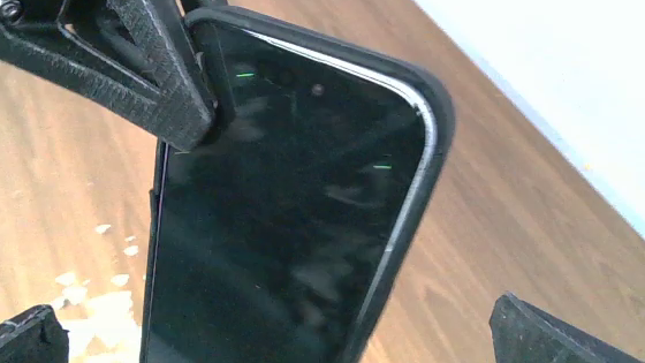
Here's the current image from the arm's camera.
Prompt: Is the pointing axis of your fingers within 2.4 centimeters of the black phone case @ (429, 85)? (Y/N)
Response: N

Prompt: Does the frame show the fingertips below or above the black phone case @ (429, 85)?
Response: In the frame, the fingertips are below the black phone case @ (429, 85).

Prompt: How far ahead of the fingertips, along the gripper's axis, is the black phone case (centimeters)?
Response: Around 1.9 centimeters forward.

